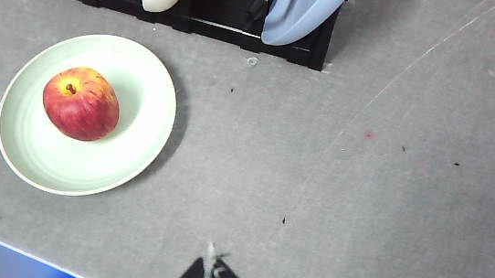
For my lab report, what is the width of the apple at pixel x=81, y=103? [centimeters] Approx. 7.0 cm.
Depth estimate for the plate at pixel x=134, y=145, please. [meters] Approx. 0.455 m.
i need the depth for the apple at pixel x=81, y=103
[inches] Approx. 15.9 in.
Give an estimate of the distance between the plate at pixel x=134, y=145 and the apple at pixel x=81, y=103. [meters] Approx. 0.075 m.
